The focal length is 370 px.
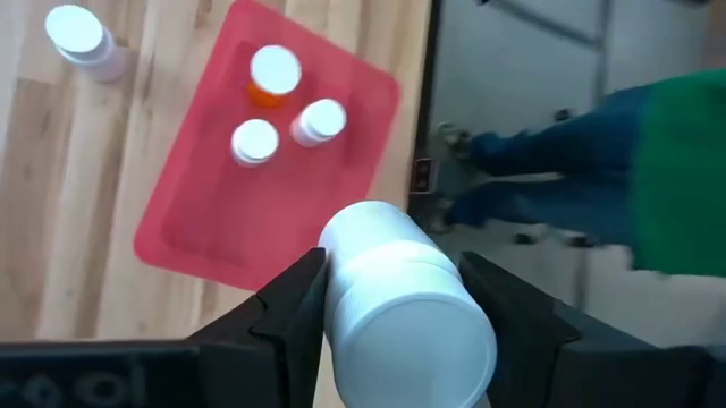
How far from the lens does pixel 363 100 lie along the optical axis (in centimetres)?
45.2

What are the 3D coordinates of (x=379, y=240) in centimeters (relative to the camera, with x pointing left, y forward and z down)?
(-0.4, 9.4, 0.8)

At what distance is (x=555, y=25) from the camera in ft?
5.775

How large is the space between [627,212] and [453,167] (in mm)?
734

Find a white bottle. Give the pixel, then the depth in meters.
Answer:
(403, 306), 0.070 meters

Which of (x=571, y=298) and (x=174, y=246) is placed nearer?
(x=174, y=246)

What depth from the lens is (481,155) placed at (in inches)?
54.06

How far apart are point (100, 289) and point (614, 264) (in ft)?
7.201

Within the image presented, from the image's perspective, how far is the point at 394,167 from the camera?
1.545 ft

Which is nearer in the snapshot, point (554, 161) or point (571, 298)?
point (554, 161)

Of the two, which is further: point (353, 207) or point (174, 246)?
point (174, 246)

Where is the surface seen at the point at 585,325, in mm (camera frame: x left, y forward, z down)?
(-39, 64, 21)

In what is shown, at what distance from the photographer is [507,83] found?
5.342 feet

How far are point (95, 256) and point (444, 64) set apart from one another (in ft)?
4.664

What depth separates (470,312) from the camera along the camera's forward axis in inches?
2.88

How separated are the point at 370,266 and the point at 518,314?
0.107ft

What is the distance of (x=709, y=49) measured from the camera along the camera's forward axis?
91.07 inches

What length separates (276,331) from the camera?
0.061 meters
